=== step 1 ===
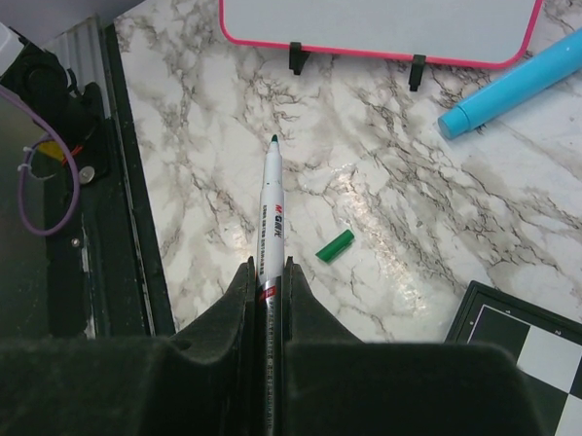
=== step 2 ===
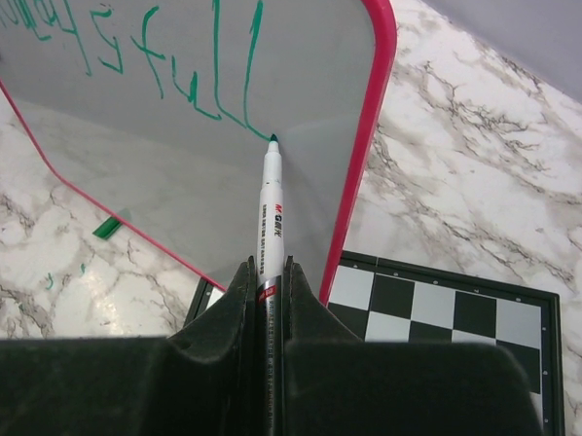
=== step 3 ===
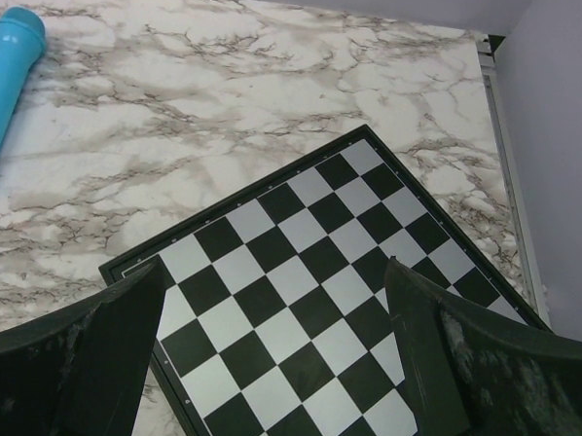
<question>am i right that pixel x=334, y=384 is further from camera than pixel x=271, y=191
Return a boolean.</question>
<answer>False</answer>
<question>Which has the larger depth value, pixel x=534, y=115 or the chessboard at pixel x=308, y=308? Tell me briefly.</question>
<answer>Probably pixel x=534, y=115.</answer>
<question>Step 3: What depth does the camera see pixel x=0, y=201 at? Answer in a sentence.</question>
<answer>It's roughly 37.7 cm from the lens.</answer>
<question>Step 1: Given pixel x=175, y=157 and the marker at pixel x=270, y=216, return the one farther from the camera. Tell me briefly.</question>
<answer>pixel x=175, y=157</answer>
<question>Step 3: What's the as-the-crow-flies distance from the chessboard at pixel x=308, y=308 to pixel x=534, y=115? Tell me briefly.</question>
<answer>39.6 cm</answer>
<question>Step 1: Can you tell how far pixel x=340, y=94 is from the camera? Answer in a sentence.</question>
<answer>I'd estimate 46.7 cm.</answer>
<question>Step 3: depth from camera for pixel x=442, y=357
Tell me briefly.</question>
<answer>Looks like 9.3 cm.</answer>
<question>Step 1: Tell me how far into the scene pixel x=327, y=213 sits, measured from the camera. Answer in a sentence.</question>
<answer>Pixel x=327, y=213 sits about 40.7 cm away.</answer>
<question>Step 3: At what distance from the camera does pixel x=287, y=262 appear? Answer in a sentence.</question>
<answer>I'd estimate 35.7 cm.</answer>
